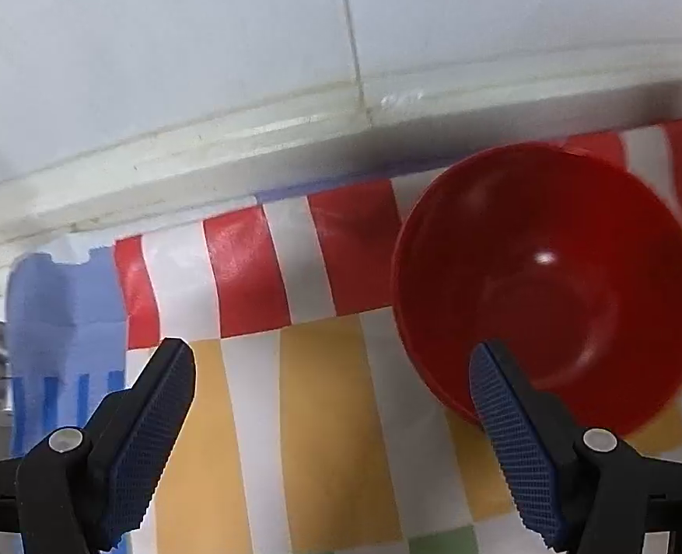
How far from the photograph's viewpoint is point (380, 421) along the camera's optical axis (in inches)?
7.51

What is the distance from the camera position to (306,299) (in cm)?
21.8

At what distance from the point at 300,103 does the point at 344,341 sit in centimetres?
11.0

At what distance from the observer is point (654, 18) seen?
0.180 meters

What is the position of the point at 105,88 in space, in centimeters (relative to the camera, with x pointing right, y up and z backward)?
(-10.5, 8.1, -18.2)

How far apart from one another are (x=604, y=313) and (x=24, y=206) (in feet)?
0.973

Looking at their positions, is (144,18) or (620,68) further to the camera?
(620,68)

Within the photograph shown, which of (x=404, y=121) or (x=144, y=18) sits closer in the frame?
(x=144, y=18)

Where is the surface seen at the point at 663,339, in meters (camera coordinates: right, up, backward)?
(0.114, -0.026, -0.141)

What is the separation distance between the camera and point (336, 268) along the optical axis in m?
0.219

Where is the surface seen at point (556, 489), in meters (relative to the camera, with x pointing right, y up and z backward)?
(0.035, -0.036, -0.068)

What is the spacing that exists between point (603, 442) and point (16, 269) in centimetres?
27.2

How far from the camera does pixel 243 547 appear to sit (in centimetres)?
17.2

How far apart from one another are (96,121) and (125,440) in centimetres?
17.7

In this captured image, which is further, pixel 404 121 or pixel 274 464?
pixel 404 121

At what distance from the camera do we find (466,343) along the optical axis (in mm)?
177

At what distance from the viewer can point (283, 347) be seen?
8.33 inches

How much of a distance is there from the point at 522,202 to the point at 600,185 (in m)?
0.033

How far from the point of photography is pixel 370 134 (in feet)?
0.711

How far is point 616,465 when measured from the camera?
0.223 ft

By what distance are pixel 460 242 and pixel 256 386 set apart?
4.17 inches
